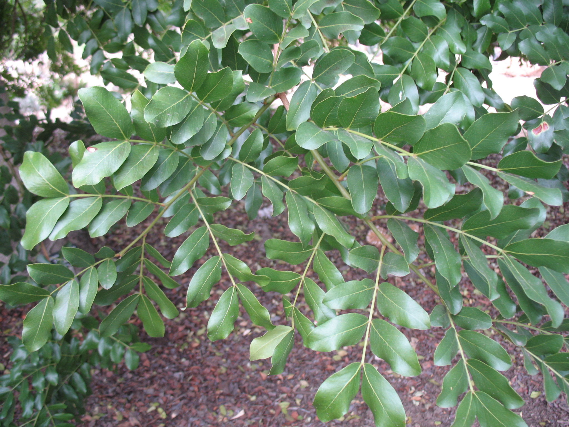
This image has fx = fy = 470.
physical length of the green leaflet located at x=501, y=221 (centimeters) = 6.0
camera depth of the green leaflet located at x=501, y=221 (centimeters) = 36.6
